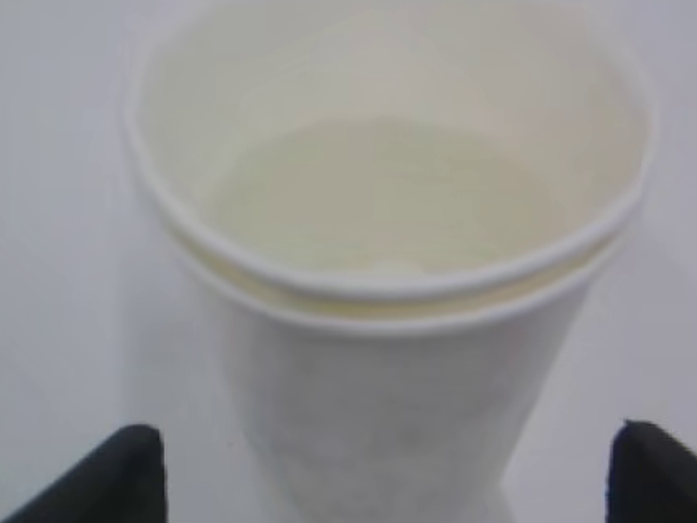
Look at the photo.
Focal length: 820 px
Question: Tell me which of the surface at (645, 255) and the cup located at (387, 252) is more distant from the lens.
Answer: I'd go with the surface at (645, 255).

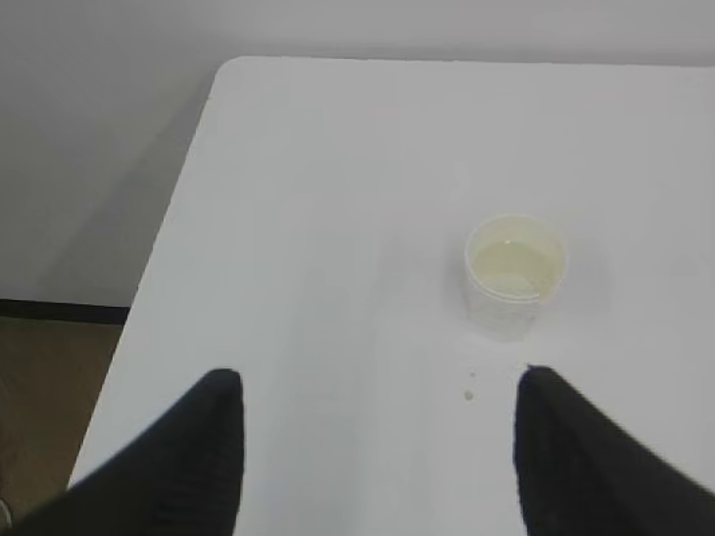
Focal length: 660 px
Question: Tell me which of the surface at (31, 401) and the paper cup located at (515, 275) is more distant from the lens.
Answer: I'd go with the surface at (31, 401).

